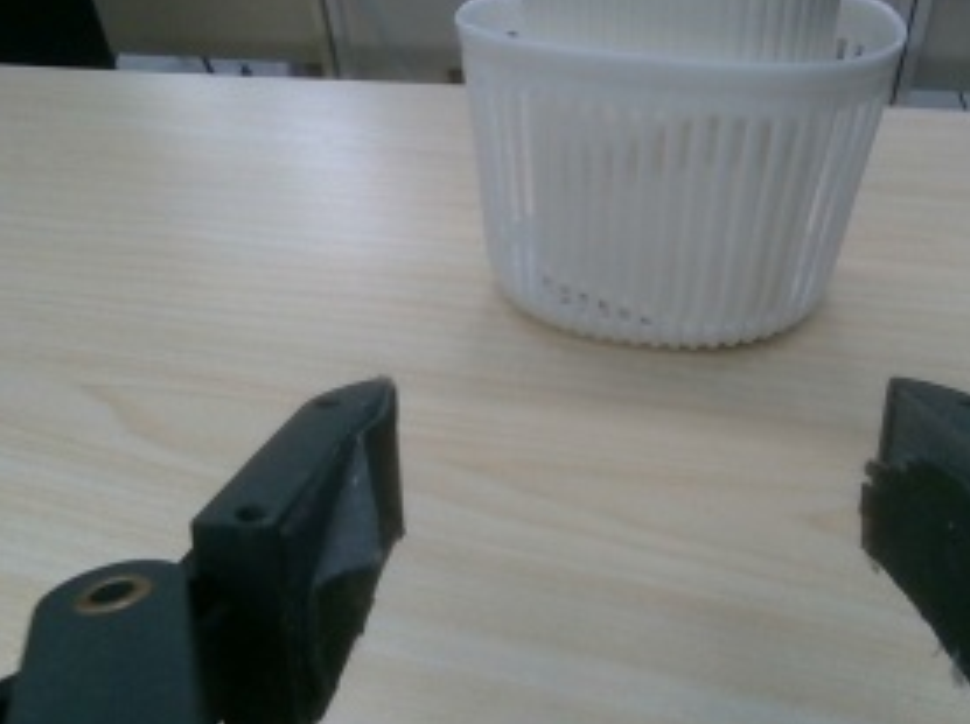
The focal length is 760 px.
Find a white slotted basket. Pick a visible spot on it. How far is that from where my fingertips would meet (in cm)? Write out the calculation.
Where the fingertips would meet: at (629, 436), depth ≈ 11.2 cm
White slotted basket: at (677, 187), depth ≈ 21.9 cm
Forward = object depth − fingertip depth = 21.9 − 11.2 = 10.7 cm
Right of the fingertips ≈ 2.3 cm
Down from the fingertips ≈ -6.4 cm
Total distance = √(forward² + right² + down²) = √(10.7² + 2.3² + (-6.4)²) = 12.7 cm
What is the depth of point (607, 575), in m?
0.190
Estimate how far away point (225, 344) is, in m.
0.273
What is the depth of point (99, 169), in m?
0.407
